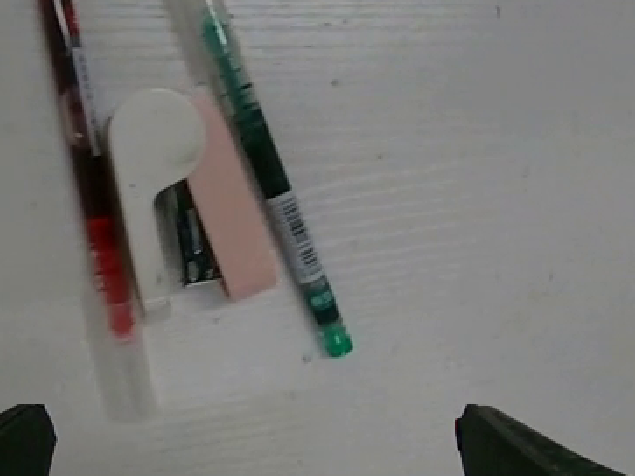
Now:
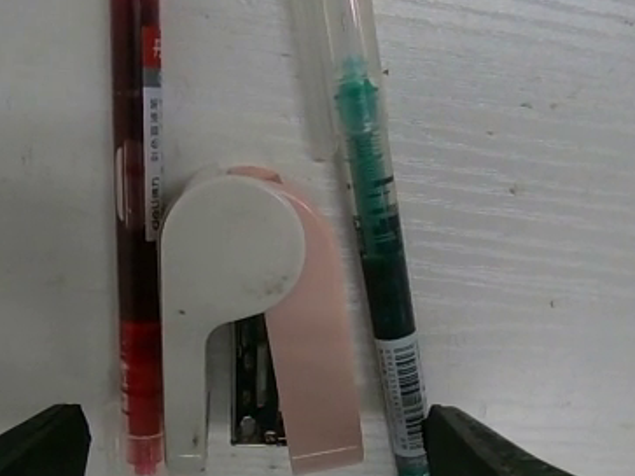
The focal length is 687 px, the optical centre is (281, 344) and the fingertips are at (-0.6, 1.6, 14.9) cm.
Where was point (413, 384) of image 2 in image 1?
[300, 226]
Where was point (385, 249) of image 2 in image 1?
[258, 131]
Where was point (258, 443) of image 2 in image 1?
[202, 281]
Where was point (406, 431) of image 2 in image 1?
[303, 262]
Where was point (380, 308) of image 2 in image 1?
[264, 175]
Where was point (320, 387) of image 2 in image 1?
[236, 230]
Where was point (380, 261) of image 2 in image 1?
[256, 141]
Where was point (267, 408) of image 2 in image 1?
[203, 253]
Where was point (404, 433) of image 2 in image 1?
[302, 264]
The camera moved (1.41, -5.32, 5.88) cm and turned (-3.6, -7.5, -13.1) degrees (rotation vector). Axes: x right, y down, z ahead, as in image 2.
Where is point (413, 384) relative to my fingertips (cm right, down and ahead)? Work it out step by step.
In image 1: (300, 226)
Lens distortion: small
Without the rotation = (300, 226) rotated by (3.6, 7.5, 13.1) degrees = (423, 197)
Parallax in y = 197 − 384 = -187 px
Pixels from centre = 197 − 344 = -147 px
Depth = (focal length × move down − pixels from centre × move ahead) / parallax = (687 × (-5.32) − (-147) × 5.88) / (-187) = (-3654.84 − (-864.36)) / (-187) = -2790.48 / (-187) = 14.9 cm
Right of the camera = (x − centre x) × depth / focal length = (413 − 281) × 14.9 / 687 = 2.9 cm
Down from the camera = (y − centre y) × depth / focal length = (384 − 344) × 14.9 / 687 = 0.9 cm
Offset = (right, down, depth) − fingertips = (2.9, 0.9, 14.9) − (-0.6, 1.6, 14.9) = (3.5, -0.7, 0.0) cm
Between the fingers? maybe
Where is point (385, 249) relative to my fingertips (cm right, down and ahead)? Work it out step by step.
In image 1: (258, 131)
Lens distortion: small
Without the rotation = (258, 131) rotated by (3.6, 7.5, 13.1) degrees = (403, 92)
Parallax in y = 92 − 249 = -157 px
Pixels from centre = 92 − 344 = -252 px
Depth = (focal length × move down − pixels from centre × move ahead) / parallax = (687 × (-5.32) − (-252) × 5.88) / (-157) = (-3654.84 − (-1481.76)) / (-157) = -2173.08 / (-157) = 13.8 cm
Right of the camera = (x − centre x) × depth / focal length = (385 − 281) × 13.8 / 687 = 2.1 cm
Down from the camera = (y − centre y) × depth / focal length = (249 − 344) × 13.8 / 687 = -1.9 cm
Offset = (right, down, depth) − fingertips = (2.1, -1.9, 13.8) − (-0.6, 1.6, 14.9) = (2.7, -3.5, -1.1) cm
Between the fingers? no
